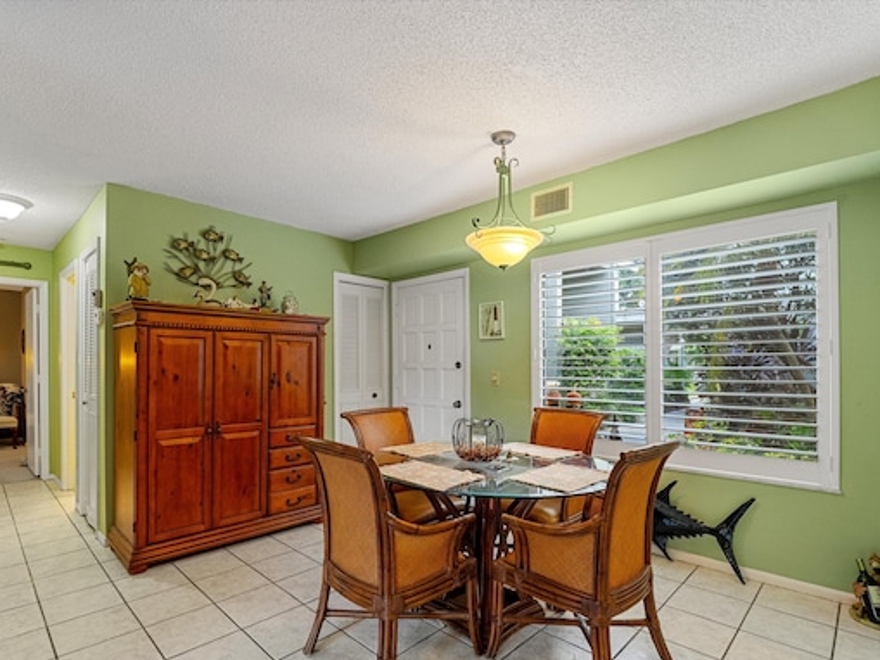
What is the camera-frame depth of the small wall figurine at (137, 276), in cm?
312.1
